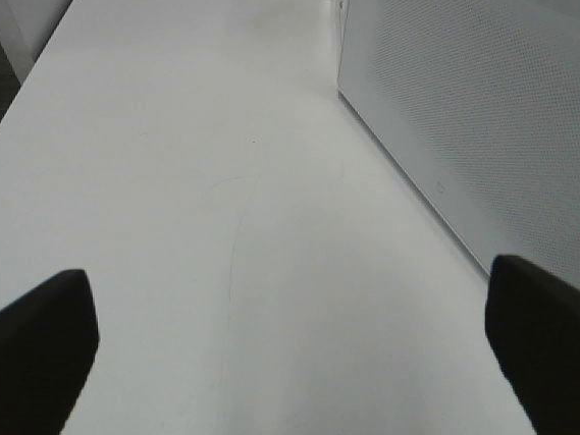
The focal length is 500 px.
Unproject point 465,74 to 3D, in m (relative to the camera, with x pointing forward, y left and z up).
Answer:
(0.351, -0.124, 0.101)

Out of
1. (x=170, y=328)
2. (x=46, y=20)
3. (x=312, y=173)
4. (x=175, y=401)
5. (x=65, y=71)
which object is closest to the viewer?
(x=175, y=401)

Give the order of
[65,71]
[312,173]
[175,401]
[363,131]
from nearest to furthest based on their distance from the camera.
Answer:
[175,401] < [312,173] < [363,131] < [65,71]

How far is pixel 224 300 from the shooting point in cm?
39.1

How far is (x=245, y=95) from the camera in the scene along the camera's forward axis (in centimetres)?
54.1

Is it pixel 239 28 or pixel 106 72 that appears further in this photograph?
pixel 239 28

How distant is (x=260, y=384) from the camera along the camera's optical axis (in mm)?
354

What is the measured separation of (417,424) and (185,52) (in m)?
0.459

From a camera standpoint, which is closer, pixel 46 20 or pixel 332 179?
pixel 332 179

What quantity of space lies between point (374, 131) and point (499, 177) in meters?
0.168

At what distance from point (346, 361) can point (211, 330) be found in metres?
0.100

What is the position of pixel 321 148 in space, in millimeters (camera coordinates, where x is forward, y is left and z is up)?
(494, -31, 69)

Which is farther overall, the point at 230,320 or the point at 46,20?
the point at 46,20

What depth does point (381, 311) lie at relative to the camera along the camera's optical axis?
1.278 ft

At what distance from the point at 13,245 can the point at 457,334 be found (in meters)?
0.356

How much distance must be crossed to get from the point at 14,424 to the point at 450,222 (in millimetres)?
392

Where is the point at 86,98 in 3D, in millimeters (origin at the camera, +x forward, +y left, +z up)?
(530, 215, 126)

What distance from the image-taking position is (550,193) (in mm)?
317

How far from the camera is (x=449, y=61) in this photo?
14.27 inches

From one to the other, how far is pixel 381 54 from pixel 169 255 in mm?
253

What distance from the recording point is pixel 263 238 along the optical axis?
426mm

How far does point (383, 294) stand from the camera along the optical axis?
0.398 metres

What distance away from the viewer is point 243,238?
1.397ft
